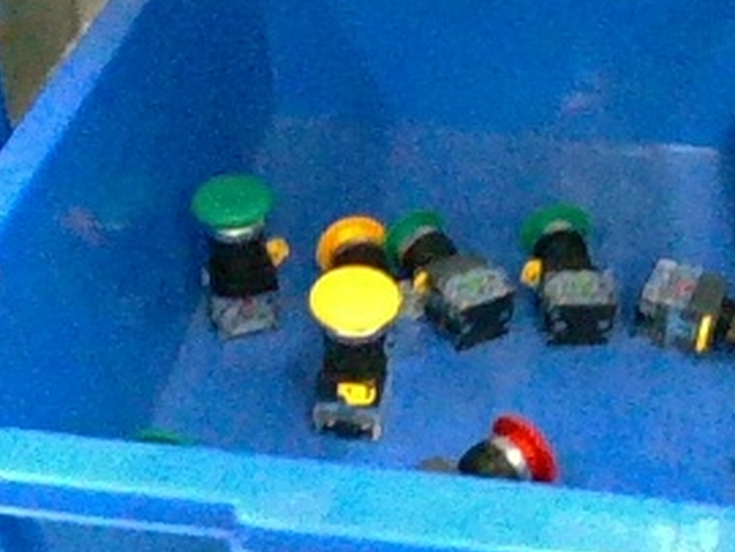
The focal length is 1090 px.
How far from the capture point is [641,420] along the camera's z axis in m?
0.53

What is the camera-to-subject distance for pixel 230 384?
53.8cm

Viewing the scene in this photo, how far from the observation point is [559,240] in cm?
60.1

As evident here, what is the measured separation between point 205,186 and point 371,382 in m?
0.14

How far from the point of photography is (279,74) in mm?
724

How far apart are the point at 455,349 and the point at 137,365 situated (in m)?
0.16

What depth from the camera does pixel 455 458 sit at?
19.45 inches

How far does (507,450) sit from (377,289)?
0.346ft

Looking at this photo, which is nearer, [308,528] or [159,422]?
[308,528]

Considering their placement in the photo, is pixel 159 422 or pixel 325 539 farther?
pixel 159 422

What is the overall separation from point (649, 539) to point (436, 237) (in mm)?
352

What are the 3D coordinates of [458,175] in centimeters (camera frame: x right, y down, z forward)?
(5.7, -6.1, 68.6)

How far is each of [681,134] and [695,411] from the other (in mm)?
246

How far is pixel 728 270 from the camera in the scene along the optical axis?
0.61 m

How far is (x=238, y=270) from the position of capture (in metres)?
0.55

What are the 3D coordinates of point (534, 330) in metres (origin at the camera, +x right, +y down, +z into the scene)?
(0.089, 0.029, 0.577)

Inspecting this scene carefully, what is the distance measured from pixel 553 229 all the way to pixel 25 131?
1.008ft

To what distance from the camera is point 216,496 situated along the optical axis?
26.6 centimetres

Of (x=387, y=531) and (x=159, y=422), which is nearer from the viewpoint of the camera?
(x=387, y=531)

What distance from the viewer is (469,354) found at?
1.836ft

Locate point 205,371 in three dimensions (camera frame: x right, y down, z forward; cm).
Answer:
(-8.1, 4.8, 54.5)
